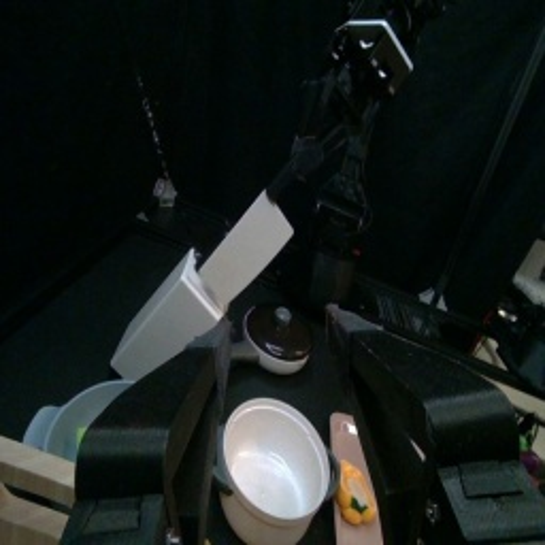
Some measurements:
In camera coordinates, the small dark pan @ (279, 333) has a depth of 22.2 inches.
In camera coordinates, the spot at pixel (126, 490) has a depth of 2.7 inches.
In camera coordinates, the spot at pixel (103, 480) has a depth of 2.7 inches.
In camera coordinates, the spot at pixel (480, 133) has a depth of 34.6 inches.
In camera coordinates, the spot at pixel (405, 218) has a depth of 38.2 inches.
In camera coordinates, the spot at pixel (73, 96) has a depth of 20.8 inches.
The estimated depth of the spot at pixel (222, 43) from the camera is 33.5 inches.
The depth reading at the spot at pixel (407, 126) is 35.6 inches.
